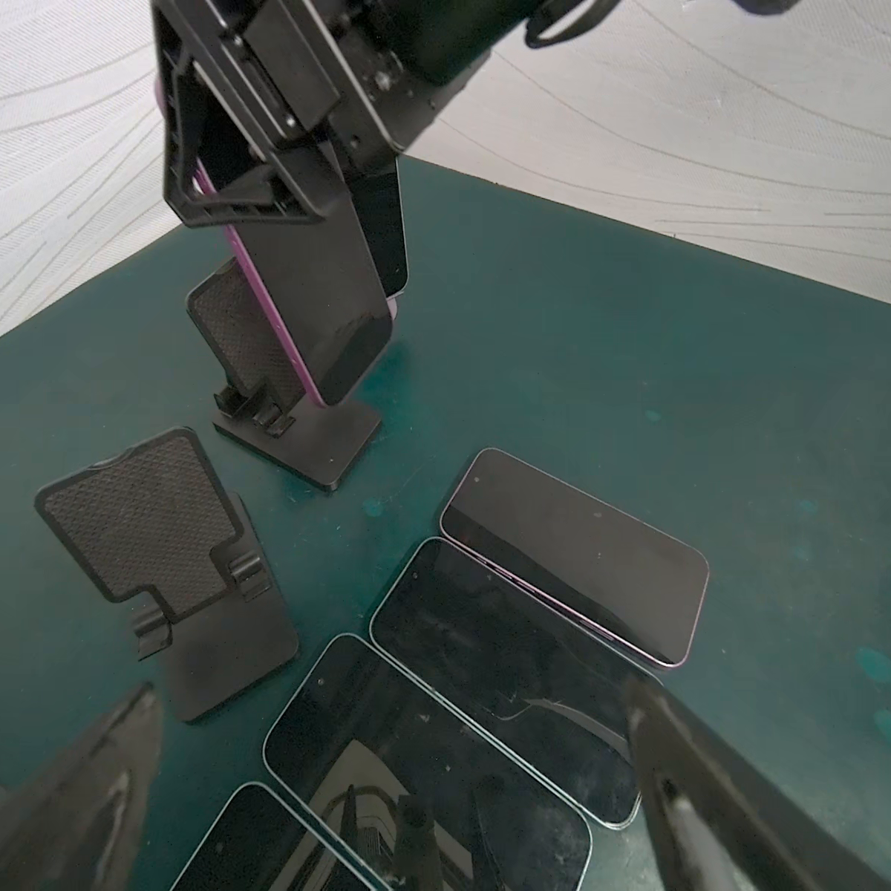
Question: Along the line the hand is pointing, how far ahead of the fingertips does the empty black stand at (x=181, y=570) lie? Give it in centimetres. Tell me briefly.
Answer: 13.1 cm or so.

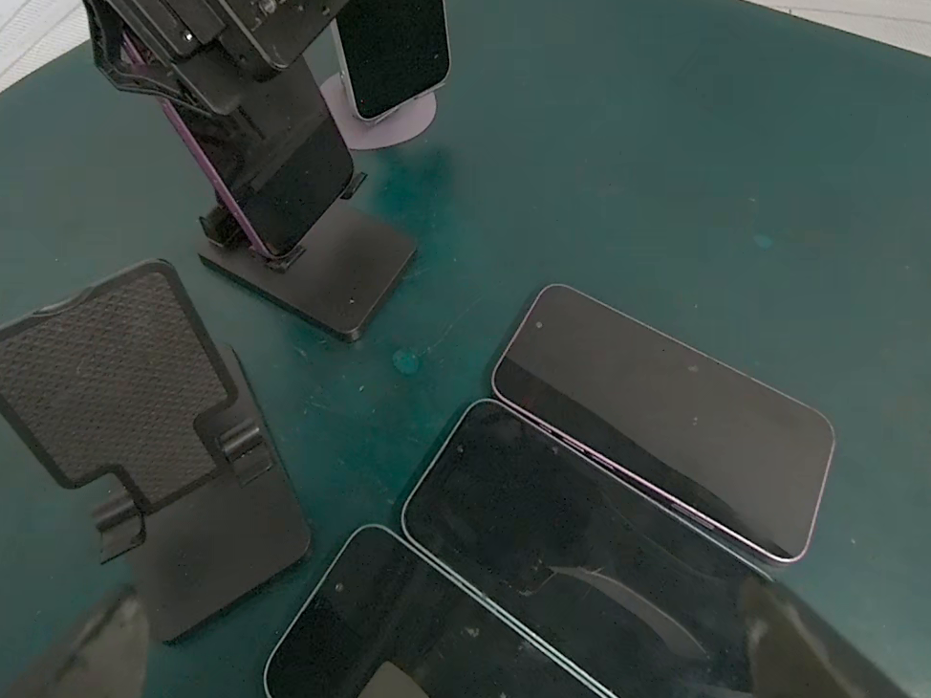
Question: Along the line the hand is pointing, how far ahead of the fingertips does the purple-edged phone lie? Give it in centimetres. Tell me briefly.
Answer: 23.9 cm or so.

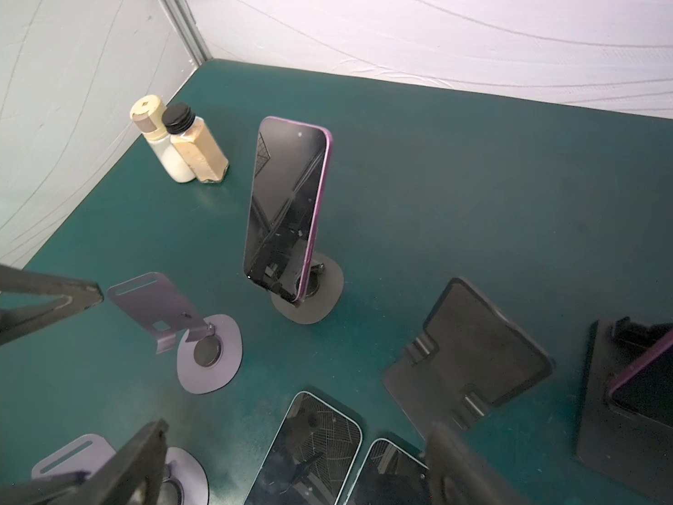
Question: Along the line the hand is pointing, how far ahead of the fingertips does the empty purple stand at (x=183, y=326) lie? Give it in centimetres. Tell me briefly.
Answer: 19.2 cm or so.

